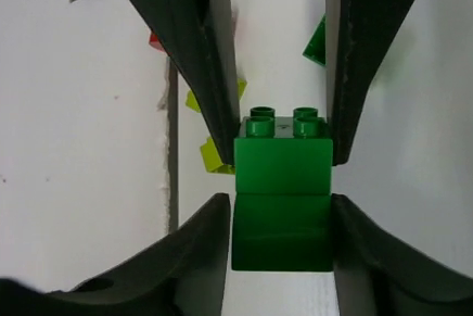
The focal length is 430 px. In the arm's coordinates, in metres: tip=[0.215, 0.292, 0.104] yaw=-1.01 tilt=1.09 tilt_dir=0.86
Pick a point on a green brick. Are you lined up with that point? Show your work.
Green brick: at (280, 230)
Spot straight below the gripper: (278, 206)
Gap right in the picture ≈ 0.007 m
Gap up in the picture ≈ -0.008 m
Picture right, in the arm's axes = (cos(yaw), sin(yaw)) = (cos(-1.01), sin(-1.01)) = (0.532, -0.847)
Picture up, in the arm's axes = (-sin(yaw), cos(yaw)) = (0.847, 0.532)
Move = gap right * picture right + gap up * picture up = 0.007 * (0.532, -0.847) + (-0.008) * (0.847, 0.532) = (-0.003, -0.010) m
Target = tip + move = (0.215, 0.292) + (-0.003, -0.010) = (0.212, 0.282) m
Distance to move = sqrt((-0.003)^2 + (-0.010)^2) = 0.010 m
Lined up (within 0.02 m)? 0.010 < 0.02, so yes
